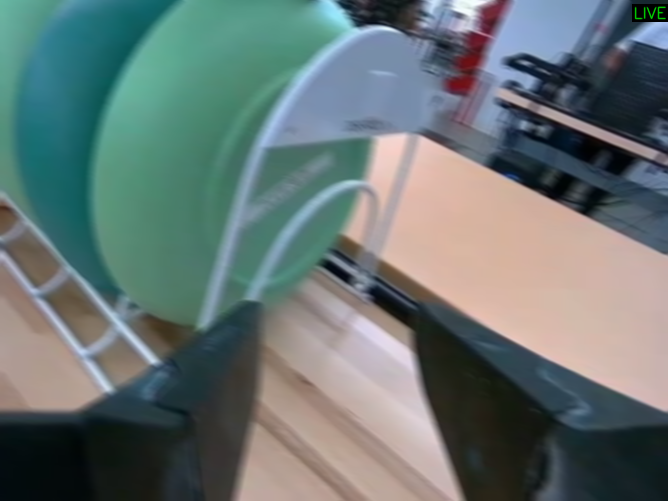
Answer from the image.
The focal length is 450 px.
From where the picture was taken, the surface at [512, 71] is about 2948 mm away.
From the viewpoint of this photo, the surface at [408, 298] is 474 mm away.
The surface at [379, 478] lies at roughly 297 mm from the camera.
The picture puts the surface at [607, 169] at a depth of 2790 mm.
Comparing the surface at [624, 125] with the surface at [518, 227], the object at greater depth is the surface at [624, 125].
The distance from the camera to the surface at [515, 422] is 68 mm.
